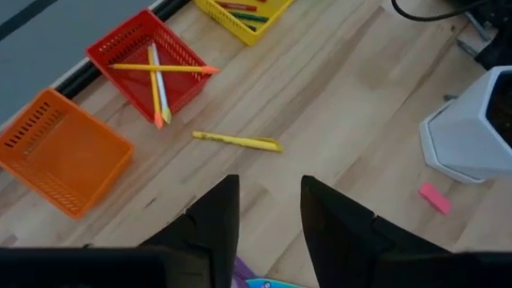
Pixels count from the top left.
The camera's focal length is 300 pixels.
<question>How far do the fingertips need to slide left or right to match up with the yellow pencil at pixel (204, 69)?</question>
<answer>left: 6.8 cm</answer>
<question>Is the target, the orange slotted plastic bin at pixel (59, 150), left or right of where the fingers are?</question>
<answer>left</answer>
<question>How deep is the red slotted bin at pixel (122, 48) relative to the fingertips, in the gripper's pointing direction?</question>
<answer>roughly 38.9 cm</answer>
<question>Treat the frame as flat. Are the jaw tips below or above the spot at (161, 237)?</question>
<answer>above</answer>
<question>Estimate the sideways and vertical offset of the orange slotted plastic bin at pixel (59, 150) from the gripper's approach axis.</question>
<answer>left: 28.1 cm and down: 10.9 cm</answer>
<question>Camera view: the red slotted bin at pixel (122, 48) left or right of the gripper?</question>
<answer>left</answer>
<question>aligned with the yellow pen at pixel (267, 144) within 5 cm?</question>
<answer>no</answer>
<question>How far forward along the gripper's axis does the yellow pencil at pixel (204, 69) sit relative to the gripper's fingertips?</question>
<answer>roughly 33.0 cm</answer>
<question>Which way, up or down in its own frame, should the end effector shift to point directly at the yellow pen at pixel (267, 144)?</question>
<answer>down</answer>
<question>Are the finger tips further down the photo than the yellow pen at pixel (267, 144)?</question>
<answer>yes</answer>
